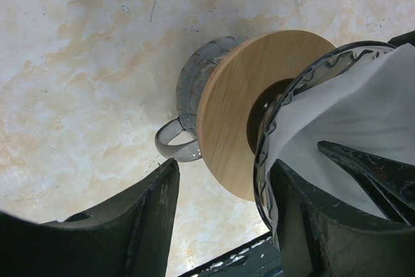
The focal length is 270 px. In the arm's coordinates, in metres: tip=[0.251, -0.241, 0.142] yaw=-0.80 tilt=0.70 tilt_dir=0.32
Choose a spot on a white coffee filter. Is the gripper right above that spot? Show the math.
White coffee filter: at (369, 112)
Where the gripper would land: (210, 151)
Error right in the picture ~ 0.075 m
Error up in the picture ~ 0.029 m
Picture right, in the arm's axes = (cos(yaw), sin(yaw)) = (cos(-0.80), sin(-0.80)) = (0.697, -0.717)
Picture up, in the arm's axes = (-sin(yaw), cos(yaw)) = (0.717, 0.697)
Move = error right * picture right + error up * picture up = 0.075 * (0.697, -0.717) + 0.029 * (0.717, 0.697) = (0.073, -0.034) m
Goal = tip + move = (0.251, -0.241) + (0.073, -0.034) = (0.324, -0.275) m
Length of the move = sqrt(0.073**2 + (-0.034)**2) = 0.081 m
Lined up (within 0.02 m)? 0.081 >= 0.02, so no
